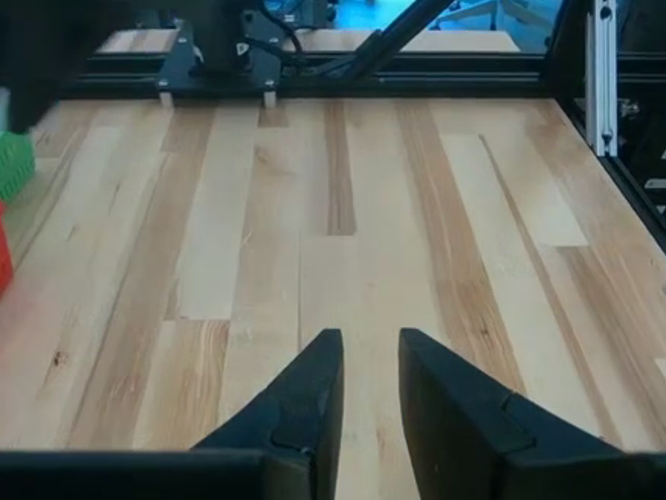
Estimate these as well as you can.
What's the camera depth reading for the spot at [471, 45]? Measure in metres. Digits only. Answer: 0.619
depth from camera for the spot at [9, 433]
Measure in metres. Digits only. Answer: 0.262
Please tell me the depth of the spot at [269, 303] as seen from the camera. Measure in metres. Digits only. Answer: 0.329
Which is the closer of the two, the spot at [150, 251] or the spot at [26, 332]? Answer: spot at [26, 332]
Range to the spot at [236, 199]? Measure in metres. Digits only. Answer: 0.406
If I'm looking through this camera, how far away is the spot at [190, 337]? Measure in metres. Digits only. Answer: 0.309
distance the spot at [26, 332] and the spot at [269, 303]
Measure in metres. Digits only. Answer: 0.154
